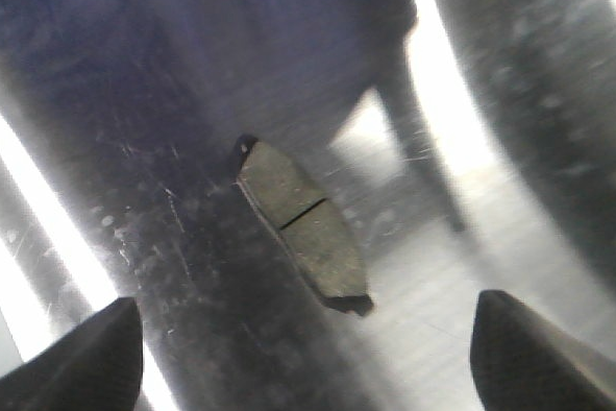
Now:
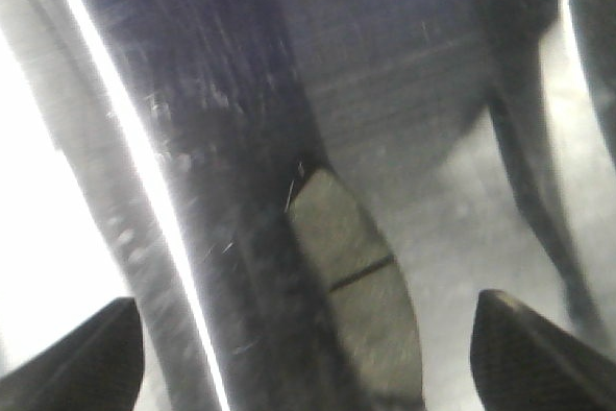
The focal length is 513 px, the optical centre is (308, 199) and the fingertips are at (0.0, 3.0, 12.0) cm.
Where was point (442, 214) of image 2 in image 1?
[357, 165]
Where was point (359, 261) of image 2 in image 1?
[301, 203]
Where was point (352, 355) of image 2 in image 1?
[309, 274]
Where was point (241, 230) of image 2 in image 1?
[203, 200]
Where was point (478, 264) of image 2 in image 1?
[392, 197]
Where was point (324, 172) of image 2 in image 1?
[262, 143]
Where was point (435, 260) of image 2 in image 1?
[359, 197]
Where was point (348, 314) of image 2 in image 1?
[299, 243]
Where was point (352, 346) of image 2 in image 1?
[308, 268]
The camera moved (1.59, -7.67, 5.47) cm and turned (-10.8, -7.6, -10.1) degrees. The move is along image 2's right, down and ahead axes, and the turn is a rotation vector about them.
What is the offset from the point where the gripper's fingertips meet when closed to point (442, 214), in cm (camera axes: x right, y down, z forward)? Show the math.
Same point in image 1: (357, 165)
Lens distortion: small
With the camera's turn undone = (357, 165) rotated by (10.8, 7.6, 10.1) degrees = (444, 80)
Shift in y = 80 - 214 = -134 px
Pixels from centre = 80 - 199 = -119 px
Depth = (focal length * move down - pixels from centre * move ahead) / shift = (513 * (-7.67) - (-119) * 5.47) / (-134) = (-3934.71 - (-650.93)) / (-134) = -3283.78 / (-134) = 24.5 cm
Right of the camera = (x - centre x) * depth / focal length = (442 - 308) * 24.5 / 513 = 6.4 cm
Down from the camera = (y - centre y) * depth / focal length = (214 - 199) * 24.5 / 513 = 0.7 cm
From the fingertips = (right, down, depth) - fingertips = (6.4, 0.7, 24.5) - (0.0, 3.0, 12.0) = (6.4, -2.3, 12.5) cm
Between the fingers? no
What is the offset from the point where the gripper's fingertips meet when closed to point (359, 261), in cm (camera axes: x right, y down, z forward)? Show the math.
Same point in image 1: (301, 203)
Lens distortion: small
With the camera's turn undone = (301, 203) rotated by (10.8, 7.6, 10.1) degrees = (378, 110)
Shift in y = 110 - 261 = -151 px
Pixels from centre = 110 - 199 = -89 px
Depth = (focal length * move down - pixels from centre * move ahead) / shift = (513 * (-7.67) - (-89) * 5.47) / (-151) = (-3934.71 - (-486.83)) / (-151) = -3447.88 / (-151) = 22.8 cm
Right of the camera = (x - centre x) * depth / focal length = (359 - 308) * 22.8 / 513 = 2.3 cm
Down from the camera = (y - centre y) * depth / focal length = (261 - 199) * 22.8 / 513 = 2.8 cm
From the fingertips = (right, down, depth) - fingertips = (2.3, 2.8, 22.8) - (0.0, 3.0, 12.0) = (2.3, -0.2, 10.8) cm
Between the fingers? no
